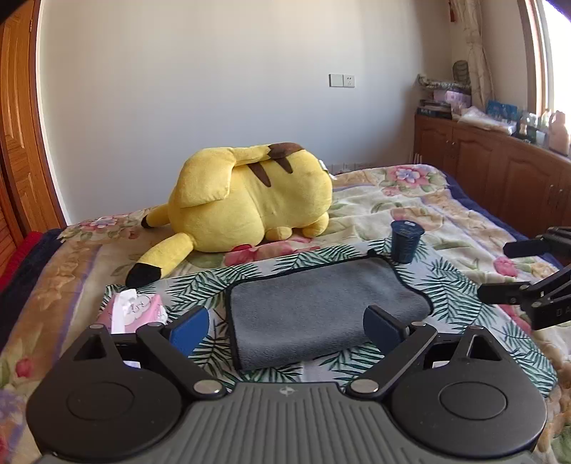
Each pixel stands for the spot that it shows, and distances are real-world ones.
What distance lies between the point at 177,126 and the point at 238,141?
376 millimetres

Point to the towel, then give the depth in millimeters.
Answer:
(321, 313), 378 millimeters

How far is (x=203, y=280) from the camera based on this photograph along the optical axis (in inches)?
18.63

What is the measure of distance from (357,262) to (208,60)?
1.39 meters

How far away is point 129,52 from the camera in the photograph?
38.83 inches

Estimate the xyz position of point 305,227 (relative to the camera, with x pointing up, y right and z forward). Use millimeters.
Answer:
(49, 42, 651)

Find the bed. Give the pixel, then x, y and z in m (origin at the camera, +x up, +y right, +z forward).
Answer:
[410,200], at (0.151, 0.391, 0.782)

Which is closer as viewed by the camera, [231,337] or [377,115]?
[231,337]

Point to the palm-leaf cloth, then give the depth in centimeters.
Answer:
(446,285), 42.3 centimeters

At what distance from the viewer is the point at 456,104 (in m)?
1.27

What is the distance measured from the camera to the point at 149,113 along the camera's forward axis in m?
1.23

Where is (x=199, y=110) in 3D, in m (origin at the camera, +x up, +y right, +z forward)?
(0.778, -0.502, 1.302)

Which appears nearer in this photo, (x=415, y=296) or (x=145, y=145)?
(x=415, y=296)

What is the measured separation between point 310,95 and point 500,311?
149.7cm

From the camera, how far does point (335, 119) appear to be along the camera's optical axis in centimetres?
151.6

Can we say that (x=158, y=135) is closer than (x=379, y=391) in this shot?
No

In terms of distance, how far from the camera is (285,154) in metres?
0.59

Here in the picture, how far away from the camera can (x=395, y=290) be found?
408mm

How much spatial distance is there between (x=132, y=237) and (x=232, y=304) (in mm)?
448

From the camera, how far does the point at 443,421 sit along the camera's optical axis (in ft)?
0.14
